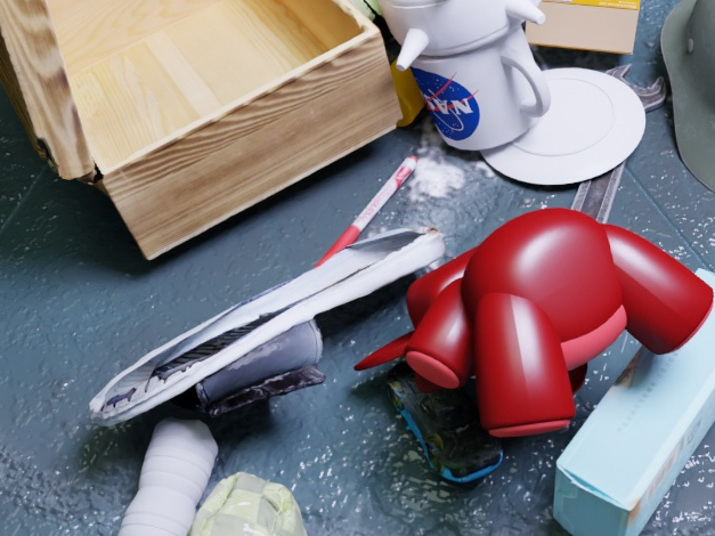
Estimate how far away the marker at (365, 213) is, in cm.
80.6
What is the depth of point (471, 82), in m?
0.767
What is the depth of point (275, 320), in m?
0.669
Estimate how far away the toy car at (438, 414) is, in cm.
67.7
